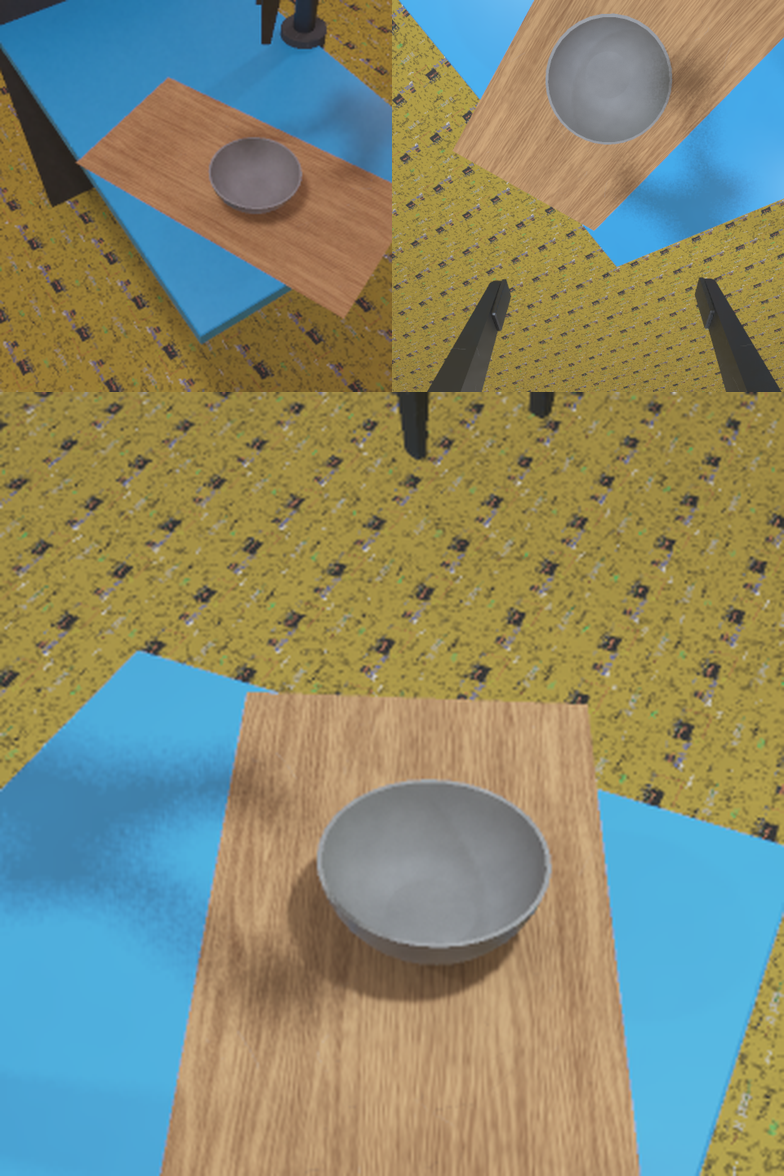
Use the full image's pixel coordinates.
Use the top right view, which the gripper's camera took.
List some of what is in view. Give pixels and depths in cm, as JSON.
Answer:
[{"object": "bowl", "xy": [608, 79], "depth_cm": 39.0}]

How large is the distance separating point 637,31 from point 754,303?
1.73m

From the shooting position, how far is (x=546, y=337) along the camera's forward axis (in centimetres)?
184.3

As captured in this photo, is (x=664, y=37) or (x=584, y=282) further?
(x=584, y=282)

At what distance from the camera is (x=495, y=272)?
5.003 feet

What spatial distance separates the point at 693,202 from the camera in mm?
499

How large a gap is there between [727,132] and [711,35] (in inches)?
5.24

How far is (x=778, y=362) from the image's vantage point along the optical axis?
6.451 ft

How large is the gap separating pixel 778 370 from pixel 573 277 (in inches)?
65.21

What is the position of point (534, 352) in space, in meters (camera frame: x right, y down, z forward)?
(-0.333, 0.985, 1.944)

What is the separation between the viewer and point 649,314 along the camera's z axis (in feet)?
5.57

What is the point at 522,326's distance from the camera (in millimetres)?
1780

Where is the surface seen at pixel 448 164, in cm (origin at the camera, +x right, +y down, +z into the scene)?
(-52.3, -11.9, 118.8)

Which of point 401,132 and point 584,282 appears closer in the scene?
point 401,132

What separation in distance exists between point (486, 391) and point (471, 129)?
7.888ft

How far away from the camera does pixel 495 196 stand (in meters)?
1.27

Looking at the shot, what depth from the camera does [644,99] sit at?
15.24 inches
